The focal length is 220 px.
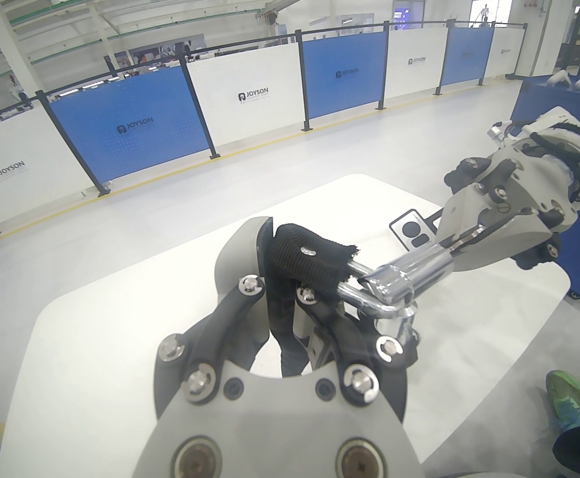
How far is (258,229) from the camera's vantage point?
0.11 m

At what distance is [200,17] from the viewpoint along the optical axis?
314.9cm

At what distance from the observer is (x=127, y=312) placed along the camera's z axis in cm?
44.9

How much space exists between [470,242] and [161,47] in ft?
14.74

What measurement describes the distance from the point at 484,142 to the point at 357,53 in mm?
2113

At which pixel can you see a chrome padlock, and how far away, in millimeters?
(407, 276), 94 millimeters

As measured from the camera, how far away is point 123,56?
296.4cm

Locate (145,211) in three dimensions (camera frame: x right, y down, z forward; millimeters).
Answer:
(-1395, -289, 2191)

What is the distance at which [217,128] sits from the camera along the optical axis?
293.1 centimetres

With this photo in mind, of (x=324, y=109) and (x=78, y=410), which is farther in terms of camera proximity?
(x=324, y=109)

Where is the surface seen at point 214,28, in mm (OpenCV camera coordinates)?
(-1042, -3272, 3164)

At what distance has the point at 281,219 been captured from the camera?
2.047 feet

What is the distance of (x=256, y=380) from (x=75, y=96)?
133.27 inches

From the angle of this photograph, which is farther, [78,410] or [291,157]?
[291,157]

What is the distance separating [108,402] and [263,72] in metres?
3.45

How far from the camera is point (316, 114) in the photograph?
332.0cm

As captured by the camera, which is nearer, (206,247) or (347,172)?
(206,247)

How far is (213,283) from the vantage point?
0.48 meters

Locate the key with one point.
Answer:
[474,234]
